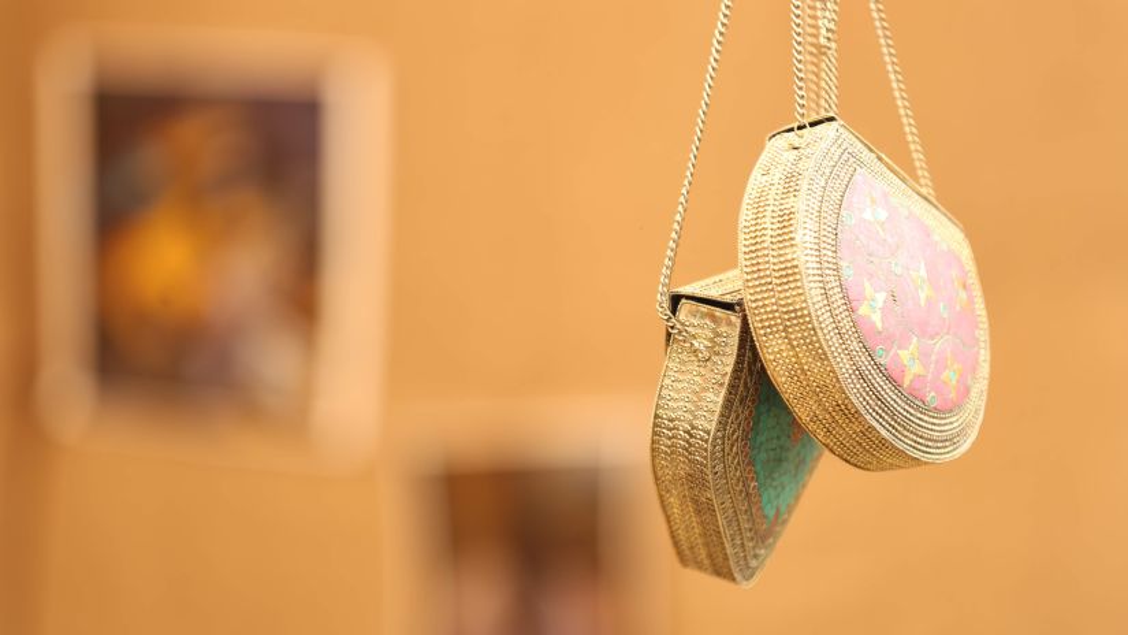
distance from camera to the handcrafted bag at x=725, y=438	0.74 meters
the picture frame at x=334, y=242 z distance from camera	1.35 meters
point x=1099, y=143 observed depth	1.07 meters
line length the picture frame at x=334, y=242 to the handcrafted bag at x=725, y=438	0.67 meters
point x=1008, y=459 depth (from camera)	1.11 meters
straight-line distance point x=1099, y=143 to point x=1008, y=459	0.22 meters
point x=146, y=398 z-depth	1.42 meters
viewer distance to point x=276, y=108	1.35 meters
